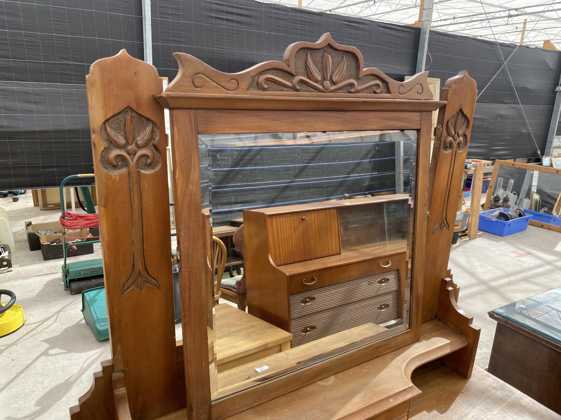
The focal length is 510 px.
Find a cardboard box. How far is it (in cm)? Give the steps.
Position in the image: (58, 246)
Endpoints: (41, 247), (92, 243)
Size in pixels = √((92 − 41)² + (247 − 243)²) = 51 px
Actual size ≈ 33.2 cm
Depth = focal length × actual size / size in pixels = 510 × 33.2 / 51 = 332.0 cm
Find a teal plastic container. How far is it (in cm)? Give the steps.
Position in the image: (96, 312)
Endpoints: (91, 289), (101, 340)
Size in pixels = √((101 − 91)² + (340 − 289)²) = 52 px
Actual size ≈ 23.7 cm
Depth = focal length × actual size / size in pixels = 510 × 23.7 / 52 = 232.4 cm
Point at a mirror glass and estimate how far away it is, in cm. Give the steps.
Position in the image: (304, 246)
Endpoints: (253, 385), (347, 132)
Size in pixels = √((347 − 253)² + (385 − 132)²) = 270 px
Actual size ≈ 63.0 cm
Depth = focal length × actual size / size in pixels = 510 × 63.0 / 270 = 119.0 cm
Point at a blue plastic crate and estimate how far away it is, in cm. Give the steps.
Position in the image: (502, 224)
Endpoints: (479, 221), (527, 226)
Size in pixels = √((527 − 479)² + (226 − 221)²) = 48 px
Actual size ≈ 39.3 cm
Depth = focal length × actual size / size in pixels = 510 × 39.3 / 48 = 417.6 cm
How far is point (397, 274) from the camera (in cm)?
129.8
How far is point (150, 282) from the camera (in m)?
1.046
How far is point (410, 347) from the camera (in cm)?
130.9
